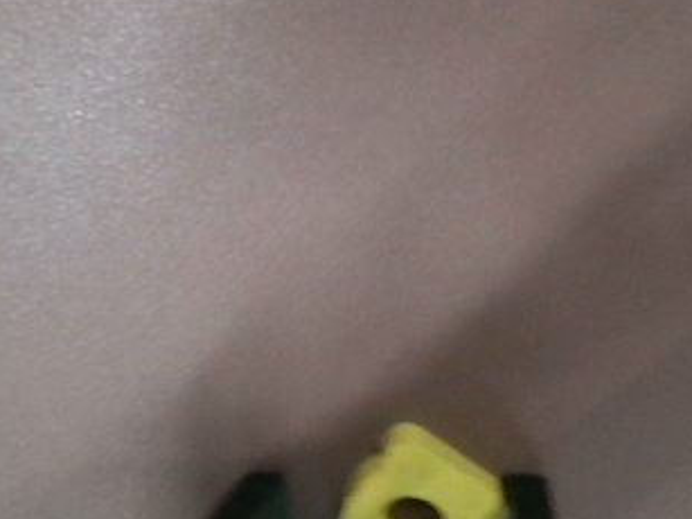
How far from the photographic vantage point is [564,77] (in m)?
0.14

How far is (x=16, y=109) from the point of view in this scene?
0.481 ft

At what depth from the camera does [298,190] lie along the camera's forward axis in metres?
0.15

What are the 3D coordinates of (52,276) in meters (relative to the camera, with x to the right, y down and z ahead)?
(-0.049, 0.003, 0.154)

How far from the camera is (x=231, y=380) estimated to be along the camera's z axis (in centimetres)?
15.6

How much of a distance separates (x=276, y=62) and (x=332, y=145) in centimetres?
1.6

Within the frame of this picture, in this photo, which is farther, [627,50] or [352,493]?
[352,493]

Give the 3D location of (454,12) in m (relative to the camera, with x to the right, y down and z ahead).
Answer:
(0.017, -0.039, 0.135)

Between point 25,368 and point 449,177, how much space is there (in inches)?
3.16

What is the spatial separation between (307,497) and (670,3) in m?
0.10

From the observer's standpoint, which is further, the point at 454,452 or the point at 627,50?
the point at 454,452

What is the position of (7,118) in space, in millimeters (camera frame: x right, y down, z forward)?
(-54, -23, 147)

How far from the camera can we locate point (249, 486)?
0.508ft

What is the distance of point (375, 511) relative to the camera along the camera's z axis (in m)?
0.15

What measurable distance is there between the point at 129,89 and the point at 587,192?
0.250ft

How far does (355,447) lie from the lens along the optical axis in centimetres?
15.7

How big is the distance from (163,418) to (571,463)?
0.237 ft

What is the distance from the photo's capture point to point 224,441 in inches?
6.26

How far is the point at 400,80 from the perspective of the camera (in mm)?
139

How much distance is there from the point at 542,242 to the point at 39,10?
0.292ft
